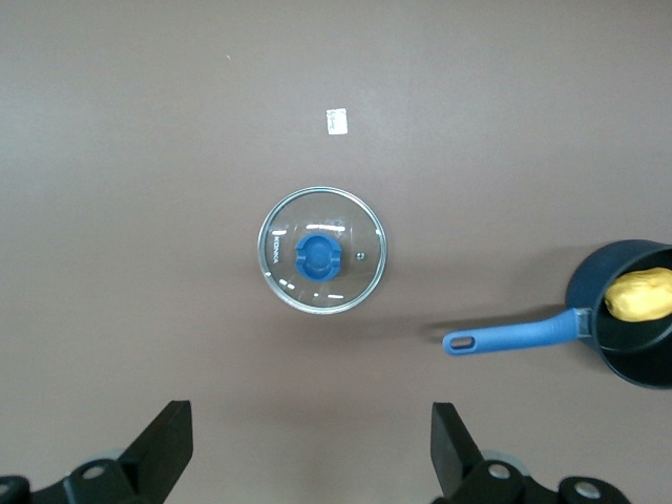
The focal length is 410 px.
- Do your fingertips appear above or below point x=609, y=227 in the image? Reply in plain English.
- The fingertips appear below point x=609, y=227 in the image.
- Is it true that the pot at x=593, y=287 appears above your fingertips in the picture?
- Yes.
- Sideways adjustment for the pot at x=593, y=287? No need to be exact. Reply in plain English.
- The side offset from the fingertips to the pot works out to 31 cm right.
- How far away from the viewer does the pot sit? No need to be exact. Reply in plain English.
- Relative to the camera, the pot sits at a depth of 47 cm.
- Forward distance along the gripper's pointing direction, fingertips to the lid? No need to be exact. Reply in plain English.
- Projected onto the approach axis, the distance from the fingertips to the lid comes to 34 cm.
